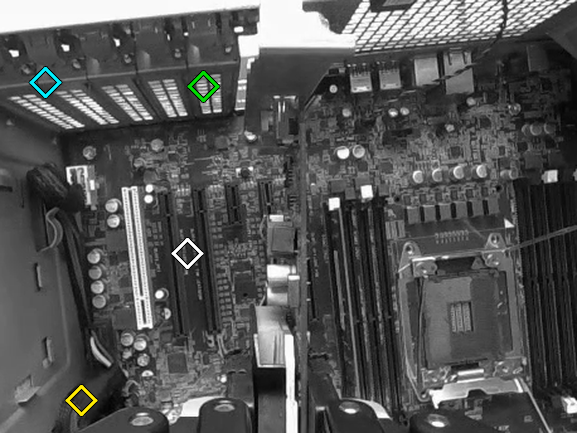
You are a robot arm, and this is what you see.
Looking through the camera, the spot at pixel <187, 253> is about 0.304 meters away.
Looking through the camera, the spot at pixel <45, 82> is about 0.192 meters away.
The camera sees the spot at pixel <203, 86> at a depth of 0.232 meters.
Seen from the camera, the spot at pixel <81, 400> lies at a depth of 0.233 meters.
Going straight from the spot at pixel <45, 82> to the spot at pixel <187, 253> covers 0.140 meters.
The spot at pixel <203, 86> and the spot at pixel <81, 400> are 0.164 meters apart.
